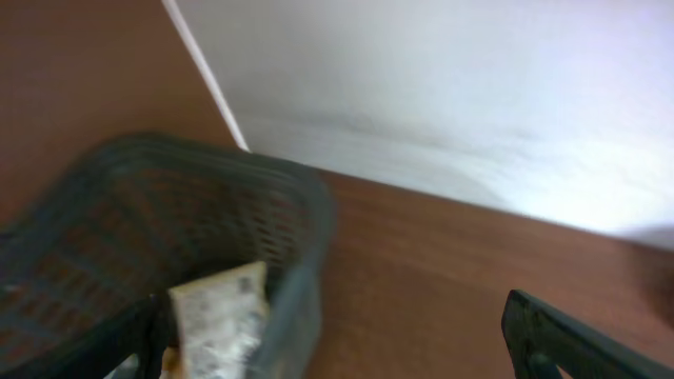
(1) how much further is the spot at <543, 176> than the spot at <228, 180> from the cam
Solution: 157mm
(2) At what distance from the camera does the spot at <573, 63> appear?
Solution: 380mm
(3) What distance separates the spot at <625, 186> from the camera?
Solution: 478mm
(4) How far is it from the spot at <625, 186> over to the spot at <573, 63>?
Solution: 220mm
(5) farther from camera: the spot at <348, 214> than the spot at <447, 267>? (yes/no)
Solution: yes
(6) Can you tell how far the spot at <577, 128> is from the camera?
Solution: 438mm
